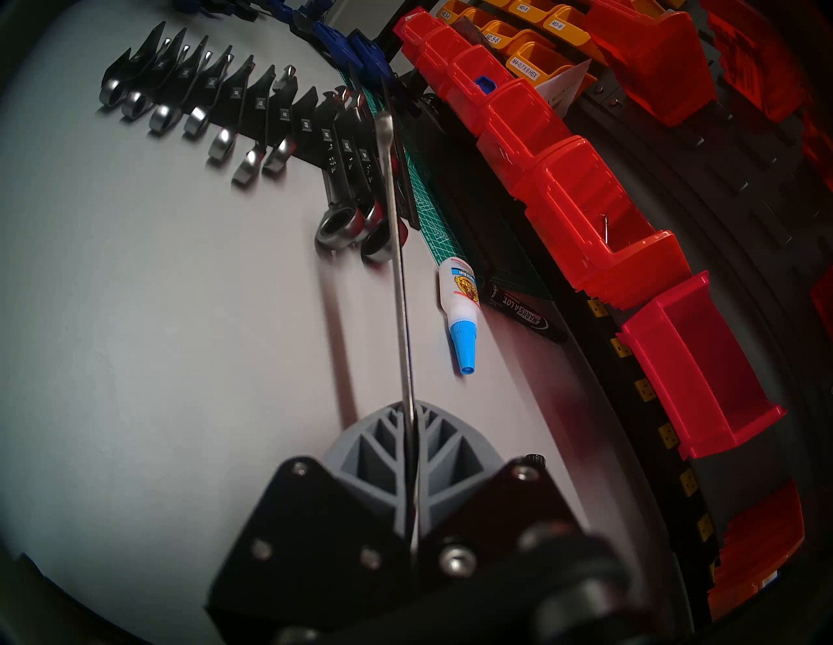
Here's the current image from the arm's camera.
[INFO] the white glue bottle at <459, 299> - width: 2.4 centimetres
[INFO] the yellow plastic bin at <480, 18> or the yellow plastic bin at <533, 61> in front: the yellow plastic bin at <533, 61>
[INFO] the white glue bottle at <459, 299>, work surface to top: 2.1 centimetres
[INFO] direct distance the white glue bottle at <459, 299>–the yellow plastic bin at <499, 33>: 51.1 centimetres
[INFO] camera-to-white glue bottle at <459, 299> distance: 23.7 centimetres
